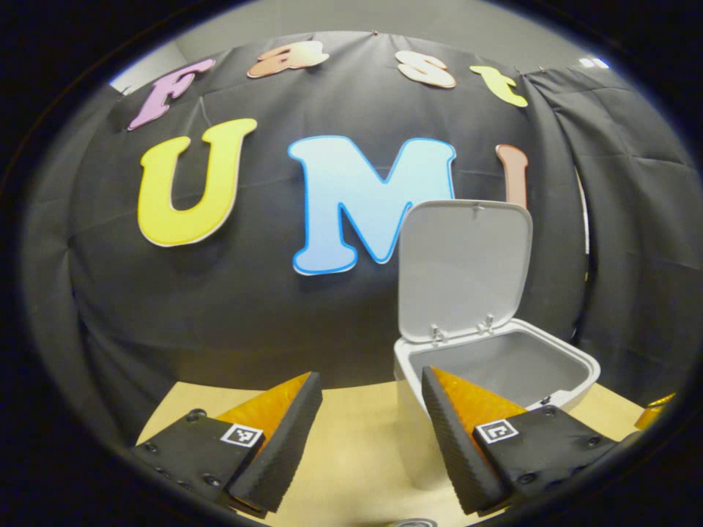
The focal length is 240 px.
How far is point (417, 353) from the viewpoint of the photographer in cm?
28.5

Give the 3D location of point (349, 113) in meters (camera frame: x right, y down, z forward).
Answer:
(-0.013, -0.431, 0.478)

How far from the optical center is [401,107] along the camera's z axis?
0.492 meters

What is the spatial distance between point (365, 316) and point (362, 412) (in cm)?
27.8

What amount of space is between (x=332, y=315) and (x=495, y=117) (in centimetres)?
83.1

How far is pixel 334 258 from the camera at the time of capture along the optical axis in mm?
502

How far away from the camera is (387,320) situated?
56.1cm

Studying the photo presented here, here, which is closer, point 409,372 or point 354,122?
point 409,372

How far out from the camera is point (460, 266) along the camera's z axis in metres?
0.284

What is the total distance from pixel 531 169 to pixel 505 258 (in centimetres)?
52.6

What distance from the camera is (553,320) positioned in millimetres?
562

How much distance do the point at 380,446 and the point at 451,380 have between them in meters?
0.420

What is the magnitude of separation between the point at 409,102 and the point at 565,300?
2.871 feet

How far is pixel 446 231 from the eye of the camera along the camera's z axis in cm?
27.1

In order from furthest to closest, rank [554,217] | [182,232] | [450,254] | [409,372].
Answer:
[554,217] → [182,232] → [450,254] → [409,372]

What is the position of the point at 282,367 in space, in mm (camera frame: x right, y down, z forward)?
(-186, 304, 539)

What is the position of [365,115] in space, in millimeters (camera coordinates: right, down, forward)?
(28, -429, 484)

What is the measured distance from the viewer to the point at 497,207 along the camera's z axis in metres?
0.263

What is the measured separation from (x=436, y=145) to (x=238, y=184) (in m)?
0.489

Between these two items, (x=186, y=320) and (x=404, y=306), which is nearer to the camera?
(x=404, y=306)

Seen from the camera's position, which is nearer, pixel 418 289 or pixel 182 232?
pixel 418 289

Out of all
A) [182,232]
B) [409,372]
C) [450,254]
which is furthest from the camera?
[182,232]

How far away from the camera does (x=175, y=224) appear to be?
0.437 m
